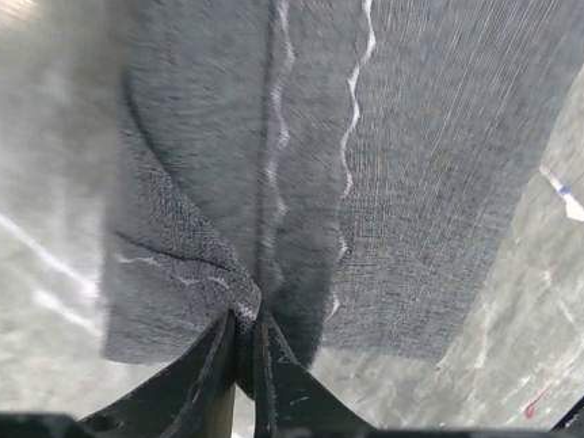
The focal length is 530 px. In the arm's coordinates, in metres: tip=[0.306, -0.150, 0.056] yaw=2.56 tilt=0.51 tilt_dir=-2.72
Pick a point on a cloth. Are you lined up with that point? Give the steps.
Cloth: pixel (342, 99)
Where the gripper would land: (213, 255)
Error right in the image ≈ 0.046 m
Error up in the image ≈ 0.052 m
Image right, in the arm's axes = (cos(yaw), sin(yaw)) = (cos(2.56), sin(2.56)) = (-0.836, 0.549)
Image up, in the arm's axes = (-sin(yaw), cos(yaw)) = (-0.549, -0.836)
Move = error right * image right + error up * image up = 0.046 * (-0.836, 0.549) + 0.052 * (-0.549, -0.836) = (-0.067, -0.018) m
Goal = tip + move = (0.306, -0.150) + (-0.067, -0.018) = (0.239, -0.168) m
Length of the move = sqrt((-0.067)^2 + (-0.018)^2) = 0.069 m
Lined up (within 0.02 m)? 0.069 >= 0.02, so no
